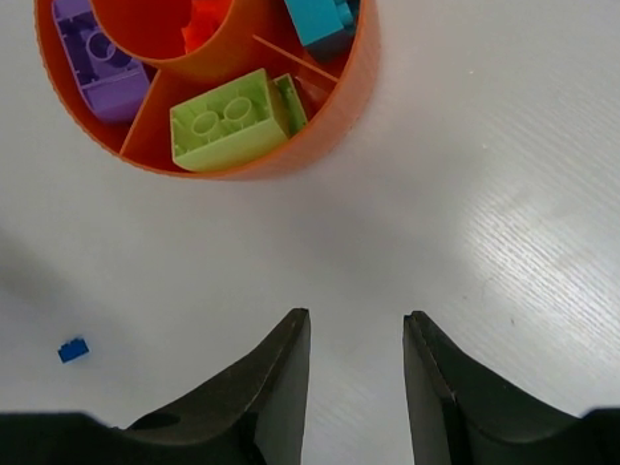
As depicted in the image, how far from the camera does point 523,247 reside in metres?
0.284

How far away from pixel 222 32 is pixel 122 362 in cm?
23.5

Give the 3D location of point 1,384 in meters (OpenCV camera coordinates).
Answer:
(-0.209, 0.104, 0.375)

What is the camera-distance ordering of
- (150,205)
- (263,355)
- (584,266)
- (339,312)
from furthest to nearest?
(150,205) > (339,312) > (584,266) > (263,355)

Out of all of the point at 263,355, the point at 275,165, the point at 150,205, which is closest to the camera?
the point at 263,355

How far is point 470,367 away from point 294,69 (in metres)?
0.180

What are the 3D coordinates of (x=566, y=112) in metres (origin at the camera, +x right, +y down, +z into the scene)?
(0.141, -0.066, 0.275)

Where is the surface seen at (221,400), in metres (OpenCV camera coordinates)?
(-0.014, 0.027, 0.085)

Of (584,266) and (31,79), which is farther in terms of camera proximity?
(31,79)

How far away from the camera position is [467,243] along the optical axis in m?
0.292

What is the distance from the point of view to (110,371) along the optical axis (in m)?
0.354

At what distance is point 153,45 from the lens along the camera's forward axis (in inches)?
9.28

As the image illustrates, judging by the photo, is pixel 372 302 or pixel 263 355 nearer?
pixel 263 355

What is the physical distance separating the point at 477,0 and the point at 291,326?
23.7cm

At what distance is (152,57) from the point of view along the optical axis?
0.222 meters

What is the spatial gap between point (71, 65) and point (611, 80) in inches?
10.63

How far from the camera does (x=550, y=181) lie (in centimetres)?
27.9

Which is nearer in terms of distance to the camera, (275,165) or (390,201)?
(275,165)

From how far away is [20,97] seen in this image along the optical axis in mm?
358

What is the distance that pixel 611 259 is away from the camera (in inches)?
10.72

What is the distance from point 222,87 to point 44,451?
0.684 feet

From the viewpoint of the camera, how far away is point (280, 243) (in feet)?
1.049

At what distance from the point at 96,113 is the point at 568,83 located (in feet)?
0.787
